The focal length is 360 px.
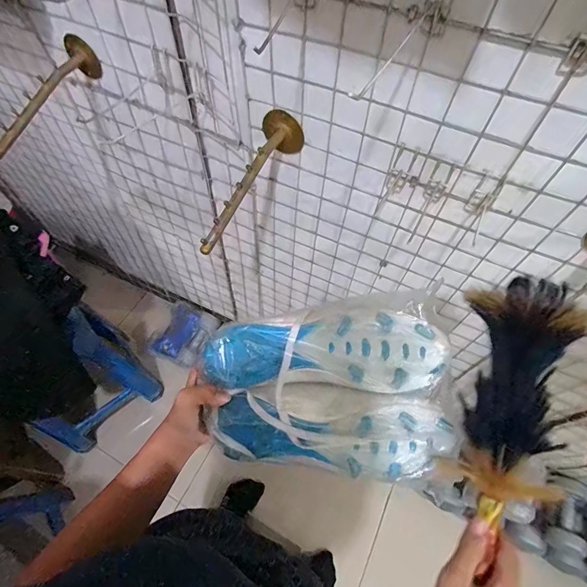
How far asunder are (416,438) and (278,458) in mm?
144

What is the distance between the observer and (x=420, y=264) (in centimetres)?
69.4

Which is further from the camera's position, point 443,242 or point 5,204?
point 5,204

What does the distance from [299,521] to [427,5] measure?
1.348 meters

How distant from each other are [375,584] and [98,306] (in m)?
1.517

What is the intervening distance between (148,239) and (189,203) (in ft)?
1.106

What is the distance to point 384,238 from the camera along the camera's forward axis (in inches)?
26.82

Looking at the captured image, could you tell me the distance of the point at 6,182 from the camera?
1254 mm

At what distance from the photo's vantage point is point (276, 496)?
1211mm

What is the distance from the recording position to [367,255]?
2.444ft

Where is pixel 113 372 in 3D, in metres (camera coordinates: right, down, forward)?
(-0.625, 0.274, 1.242)

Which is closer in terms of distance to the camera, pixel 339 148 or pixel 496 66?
pixel 496 66

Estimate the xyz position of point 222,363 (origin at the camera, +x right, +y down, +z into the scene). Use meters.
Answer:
(-0.073, 0.072, 0.370)

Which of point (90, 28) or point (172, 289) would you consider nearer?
point (90, 28)

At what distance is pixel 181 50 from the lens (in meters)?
0.543

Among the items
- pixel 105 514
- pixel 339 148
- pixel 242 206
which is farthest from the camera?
pixel 242 206

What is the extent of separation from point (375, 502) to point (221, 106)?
1.234 meters

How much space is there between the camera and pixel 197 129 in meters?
0.661

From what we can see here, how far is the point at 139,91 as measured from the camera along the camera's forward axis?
2.120ft

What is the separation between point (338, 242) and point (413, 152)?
26.7cm

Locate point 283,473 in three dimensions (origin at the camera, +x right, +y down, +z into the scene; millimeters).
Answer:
(-33, 617, 1238)

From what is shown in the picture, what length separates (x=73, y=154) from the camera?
3.237 ft

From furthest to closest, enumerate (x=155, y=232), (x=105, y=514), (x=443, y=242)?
(x=155, y=232)
(x=443, y=242)
(x=105, y=514)
